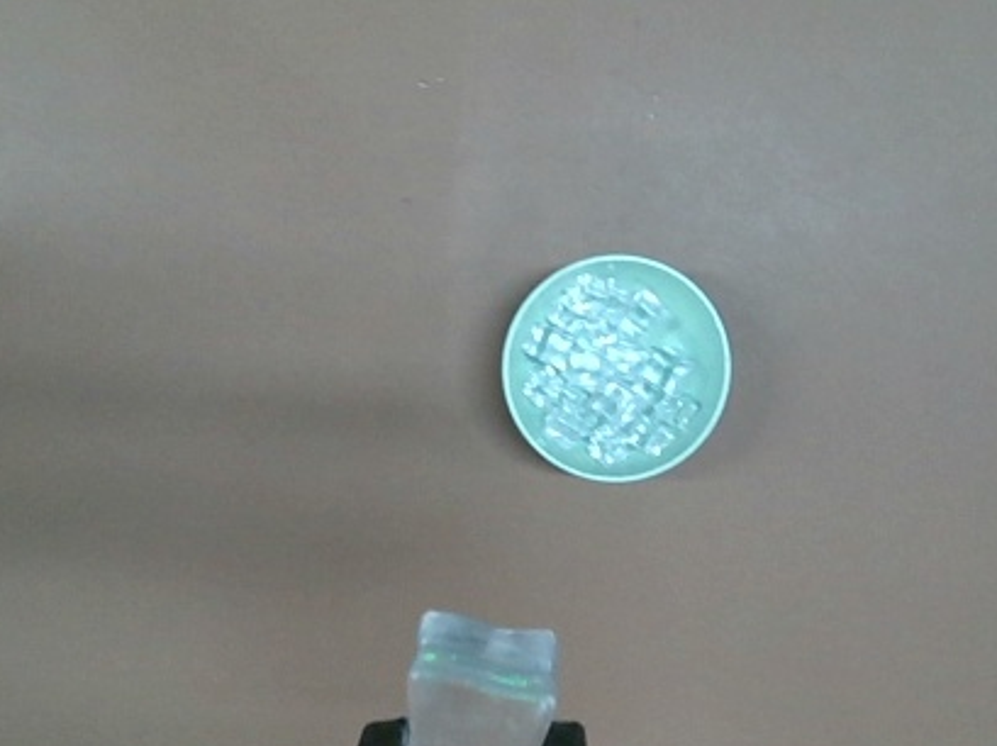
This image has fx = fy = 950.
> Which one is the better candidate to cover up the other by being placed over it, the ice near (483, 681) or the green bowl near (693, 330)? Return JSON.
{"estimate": "the green bowl"}
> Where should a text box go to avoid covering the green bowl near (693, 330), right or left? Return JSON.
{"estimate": "left"}
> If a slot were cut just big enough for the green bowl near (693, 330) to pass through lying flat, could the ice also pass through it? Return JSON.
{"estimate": "yes"}
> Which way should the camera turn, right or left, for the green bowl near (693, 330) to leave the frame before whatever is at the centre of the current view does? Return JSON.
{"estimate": "left"}
